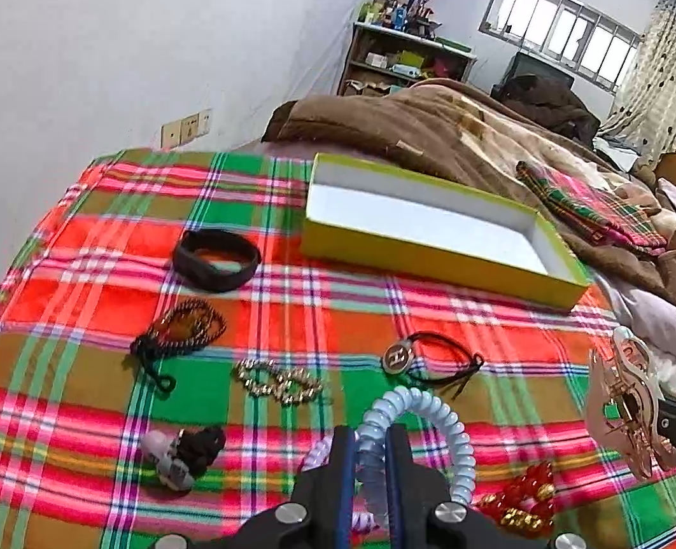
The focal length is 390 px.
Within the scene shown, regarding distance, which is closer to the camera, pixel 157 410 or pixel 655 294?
pixel 157 410

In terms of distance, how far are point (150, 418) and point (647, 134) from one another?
300.8 cm

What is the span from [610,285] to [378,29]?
2091 mm

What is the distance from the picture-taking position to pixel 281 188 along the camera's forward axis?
1.318 ft

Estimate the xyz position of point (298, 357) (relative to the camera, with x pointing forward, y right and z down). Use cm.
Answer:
(23.4, -2.4, 5.0)

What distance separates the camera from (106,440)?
0.162 metres

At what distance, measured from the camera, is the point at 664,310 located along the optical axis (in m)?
0.513

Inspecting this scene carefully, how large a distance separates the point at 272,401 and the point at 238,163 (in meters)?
0.309

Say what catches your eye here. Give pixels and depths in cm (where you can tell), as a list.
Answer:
- grey-black charm (183, 455): 15.5 cm
- pale blue spiral hair tie (425, 413)
- black band (216, 259)
- gold chain (277, 382)
- open yellow-green box (438, 261): 31.3 cm
- dark beaded bracelet (180, 334)

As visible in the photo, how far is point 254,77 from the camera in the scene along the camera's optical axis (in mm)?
1410

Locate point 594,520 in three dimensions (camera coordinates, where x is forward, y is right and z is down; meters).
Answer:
(0.169, 0.160, 0.148)

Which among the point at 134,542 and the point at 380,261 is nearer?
the point at 134,542

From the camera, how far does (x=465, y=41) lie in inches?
87.12

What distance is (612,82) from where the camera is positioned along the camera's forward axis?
1982 mm

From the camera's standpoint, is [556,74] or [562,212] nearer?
[562,212]

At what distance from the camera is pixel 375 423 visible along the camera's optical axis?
0.392 ft

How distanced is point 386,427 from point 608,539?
19.5 cm

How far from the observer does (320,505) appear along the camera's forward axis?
0.073 meters
